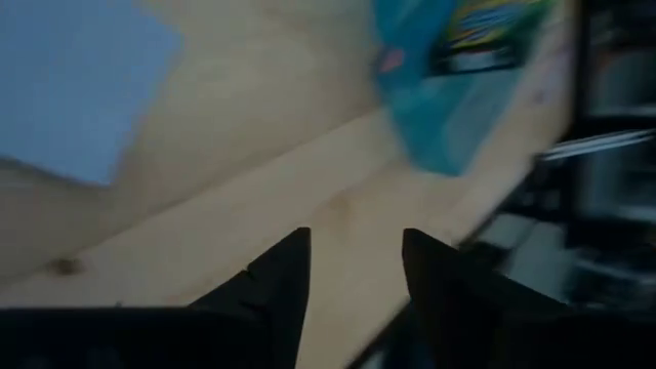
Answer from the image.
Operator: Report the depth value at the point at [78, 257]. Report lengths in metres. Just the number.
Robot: 0.146
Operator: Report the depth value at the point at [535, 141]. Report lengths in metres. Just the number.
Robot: 0.518
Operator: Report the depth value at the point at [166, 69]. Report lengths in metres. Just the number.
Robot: 0.158
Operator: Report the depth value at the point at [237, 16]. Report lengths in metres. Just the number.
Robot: 0.177
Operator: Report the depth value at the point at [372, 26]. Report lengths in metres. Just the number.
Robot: 0.243
